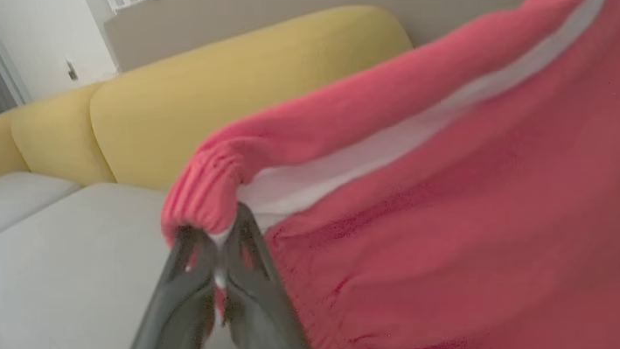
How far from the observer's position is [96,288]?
74.3cm

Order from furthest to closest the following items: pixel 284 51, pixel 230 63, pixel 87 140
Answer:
pixel 87 140, pixel 230 63, pixel 284 51

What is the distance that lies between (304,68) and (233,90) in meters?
0.19

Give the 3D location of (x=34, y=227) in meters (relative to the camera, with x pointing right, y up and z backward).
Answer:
(-0.827, -0.163, -1.154)

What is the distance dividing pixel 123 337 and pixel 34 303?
310mm

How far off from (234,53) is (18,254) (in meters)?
0.78

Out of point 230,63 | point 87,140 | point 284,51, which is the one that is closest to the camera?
point 284,51

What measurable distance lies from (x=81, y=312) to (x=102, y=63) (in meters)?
1.40

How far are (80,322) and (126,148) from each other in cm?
77.6

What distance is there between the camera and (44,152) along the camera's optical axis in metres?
1.87

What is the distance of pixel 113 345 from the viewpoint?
0.60 m

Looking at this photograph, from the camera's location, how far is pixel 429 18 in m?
0.91

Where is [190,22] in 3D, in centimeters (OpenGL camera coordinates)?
(-38.0, 49.0, -132.9)

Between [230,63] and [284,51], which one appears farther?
[230,63]

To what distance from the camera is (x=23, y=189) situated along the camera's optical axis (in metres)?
1.67

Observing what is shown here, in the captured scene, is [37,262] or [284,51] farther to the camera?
[37,262]

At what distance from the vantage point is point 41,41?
2042 millimetres

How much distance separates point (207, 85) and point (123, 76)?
55.9 centimetres

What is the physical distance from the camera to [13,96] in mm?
2863

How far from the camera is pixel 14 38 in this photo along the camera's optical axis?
7.393ft

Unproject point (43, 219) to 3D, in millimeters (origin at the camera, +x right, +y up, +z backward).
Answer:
(-823, -142, -1193)

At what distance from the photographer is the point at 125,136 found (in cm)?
129.0
